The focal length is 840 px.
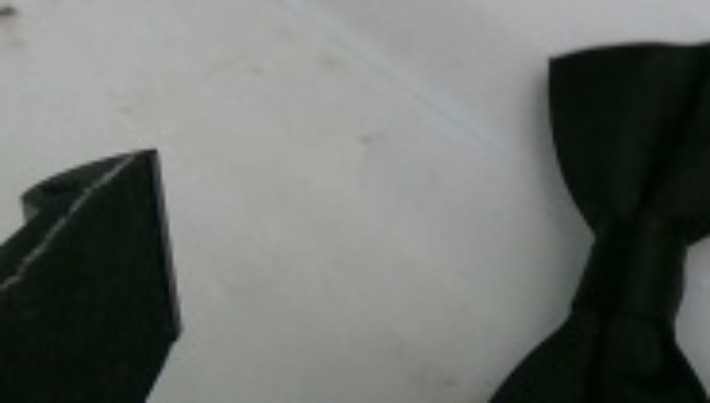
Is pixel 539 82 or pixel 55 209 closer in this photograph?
pixel 55 209

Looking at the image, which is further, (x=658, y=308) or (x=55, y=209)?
(x=658, y=308)

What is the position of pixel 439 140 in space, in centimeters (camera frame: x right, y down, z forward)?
(1.6, -1.2, 15.7)

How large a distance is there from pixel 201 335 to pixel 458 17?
7.9 cm

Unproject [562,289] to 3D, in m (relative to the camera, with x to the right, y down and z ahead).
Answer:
(0.036, 0.015, 0.141)

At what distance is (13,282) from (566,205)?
0.332 ft

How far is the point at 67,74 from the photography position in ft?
0.588

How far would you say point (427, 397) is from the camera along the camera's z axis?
0.456 feet

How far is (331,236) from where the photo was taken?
15.4 cm

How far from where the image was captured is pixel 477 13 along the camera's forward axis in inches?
6.55

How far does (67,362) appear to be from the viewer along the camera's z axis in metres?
0.075

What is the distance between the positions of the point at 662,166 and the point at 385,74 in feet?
0.185

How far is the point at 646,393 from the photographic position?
0.355 ft

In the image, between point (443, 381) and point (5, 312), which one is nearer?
point (5, 312)

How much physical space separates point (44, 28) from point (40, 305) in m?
0.129

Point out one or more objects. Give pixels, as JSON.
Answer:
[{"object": "black bow tie", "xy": [619, 343]}]

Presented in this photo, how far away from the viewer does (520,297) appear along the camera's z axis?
0.142 metres

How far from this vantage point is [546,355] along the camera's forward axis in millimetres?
124
